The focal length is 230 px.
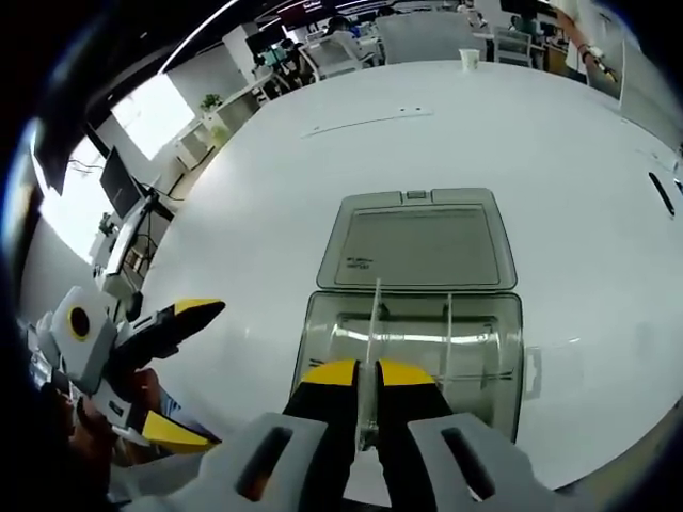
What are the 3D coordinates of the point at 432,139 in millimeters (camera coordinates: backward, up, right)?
(-314, 192, 118)

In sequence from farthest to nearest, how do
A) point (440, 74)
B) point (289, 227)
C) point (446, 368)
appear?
point (440, 74), point (289, 227), point (446, 368)

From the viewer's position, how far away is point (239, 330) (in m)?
0.239

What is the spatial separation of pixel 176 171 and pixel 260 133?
14.472 feet

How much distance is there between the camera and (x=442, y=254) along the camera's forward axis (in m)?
0.188

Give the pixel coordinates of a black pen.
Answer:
(662, 194)

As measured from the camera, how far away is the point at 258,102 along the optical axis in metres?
3.176

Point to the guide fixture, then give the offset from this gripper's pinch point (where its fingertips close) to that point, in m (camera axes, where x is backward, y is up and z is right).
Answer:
[426,347], offset (-0.047, -0.021, 0.045)

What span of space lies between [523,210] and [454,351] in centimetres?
17.9

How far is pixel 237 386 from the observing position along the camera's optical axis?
200mm

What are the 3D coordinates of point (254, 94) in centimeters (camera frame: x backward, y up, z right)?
(-300.4, 303.6, -195.4)

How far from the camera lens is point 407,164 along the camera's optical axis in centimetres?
29.7

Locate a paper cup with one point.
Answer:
(467, 58)

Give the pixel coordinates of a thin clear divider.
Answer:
(372, 315)

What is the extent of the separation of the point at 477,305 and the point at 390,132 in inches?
12.97

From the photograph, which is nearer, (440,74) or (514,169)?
(514,169)

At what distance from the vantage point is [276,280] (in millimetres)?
260

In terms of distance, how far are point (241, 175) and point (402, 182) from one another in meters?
0.392

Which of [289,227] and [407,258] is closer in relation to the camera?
[407,258]

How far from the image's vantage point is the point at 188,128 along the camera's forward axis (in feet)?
9.345

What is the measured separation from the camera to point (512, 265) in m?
0.150

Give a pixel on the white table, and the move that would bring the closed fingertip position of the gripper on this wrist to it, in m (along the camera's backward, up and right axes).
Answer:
(268,214), offset (-0.205, 0.123, -0.157)
